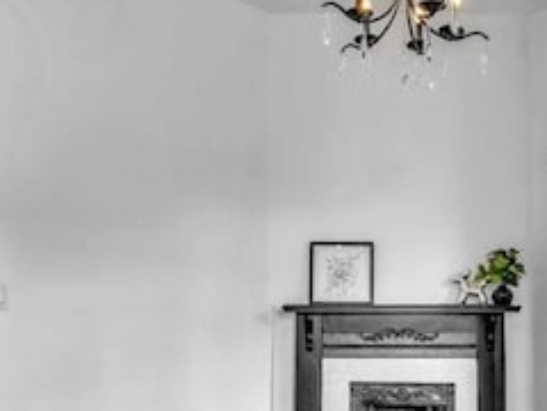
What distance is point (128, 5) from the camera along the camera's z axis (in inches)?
149

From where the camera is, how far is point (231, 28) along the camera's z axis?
13.9ft

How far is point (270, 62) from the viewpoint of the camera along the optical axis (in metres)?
4.41

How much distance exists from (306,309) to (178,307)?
685 mm

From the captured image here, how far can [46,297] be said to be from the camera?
131 inches

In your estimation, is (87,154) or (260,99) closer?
(87,154)

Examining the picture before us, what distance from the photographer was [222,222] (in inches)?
160

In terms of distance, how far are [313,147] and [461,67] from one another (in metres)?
0.94

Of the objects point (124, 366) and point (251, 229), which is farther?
point (251, 229)

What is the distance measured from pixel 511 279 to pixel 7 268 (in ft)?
7.97

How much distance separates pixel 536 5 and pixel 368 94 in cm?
101

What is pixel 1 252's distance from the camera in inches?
126

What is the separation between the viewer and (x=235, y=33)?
4.26 metres

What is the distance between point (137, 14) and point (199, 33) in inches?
14.8

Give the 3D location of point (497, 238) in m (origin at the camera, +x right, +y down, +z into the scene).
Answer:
(1.23, 0.18, 3.96)

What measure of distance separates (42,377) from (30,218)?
2.28 ft

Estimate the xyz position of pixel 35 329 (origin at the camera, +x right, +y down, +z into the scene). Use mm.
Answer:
(-1025, 549, 3282)

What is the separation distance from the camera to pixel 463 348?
12.5 ft

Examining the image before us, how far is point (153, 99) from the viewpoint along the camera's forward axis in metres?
3.85

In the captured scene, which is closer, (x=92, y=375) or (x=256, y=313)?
(x=92, y=375)

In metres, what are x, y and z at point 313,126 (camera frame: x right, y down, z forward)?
(0.24, -0.44, 4.31)
